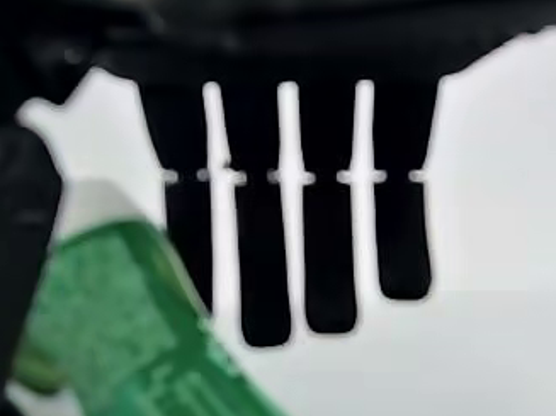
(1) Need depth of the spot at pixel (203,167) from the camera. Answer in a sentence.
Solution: The depth is 10.6 cm.
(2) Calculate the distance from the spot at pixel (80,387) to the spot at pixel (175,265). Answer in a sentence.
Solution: That's roughly 2.6 cm.
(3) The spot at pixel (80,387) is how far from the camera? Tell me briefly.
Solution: Around 9.2 cm.
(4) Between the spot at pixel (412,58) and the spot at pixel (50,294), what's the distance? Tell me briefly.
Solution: Roughly 7.1 cm in a straight line.
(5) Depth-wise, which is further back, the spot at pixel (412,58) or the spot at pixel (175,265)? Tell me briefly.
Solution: Probably the spot at pixel (175,265).
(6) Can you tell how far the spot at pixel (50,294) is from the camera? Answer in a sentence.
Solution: It's roughly 9.1 cm from the lens.
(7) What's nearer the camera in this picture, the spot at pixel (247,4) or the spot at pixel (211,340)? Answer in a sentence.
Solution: The spot at pixel (247,4) is closer to the camera.
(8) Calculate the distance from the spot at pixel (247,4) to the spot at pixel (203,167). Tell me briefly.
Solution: Estimated: 5.2 cm.
